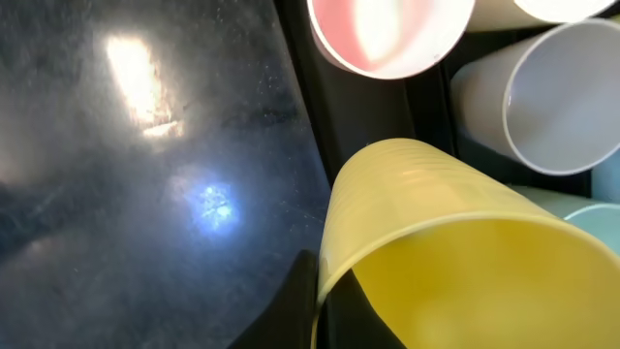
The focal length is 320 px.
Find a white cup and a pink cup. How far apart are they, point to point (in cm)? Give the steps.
White cup: pixel (537, 93), depth ≈ 19.6 cm
Pink cup: pixel (384, 39), depth ≈ 22.1 cm
Offset across the image ≈ 10.1 cm
Depth offset = 22.1 - 19.6 = 2.5 cm
Total distance = sqrt(offset across the image^2 + depth offset^2) = sqrt(10.1^2 + 2.5^2) = 10.4 cm
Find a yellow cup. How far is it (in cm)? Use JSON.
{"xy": [482, 275], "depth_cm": 10.5}
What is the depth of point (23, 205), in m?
0.225
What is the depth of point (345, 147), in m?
0.238
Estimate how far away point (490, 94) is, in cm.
16.6
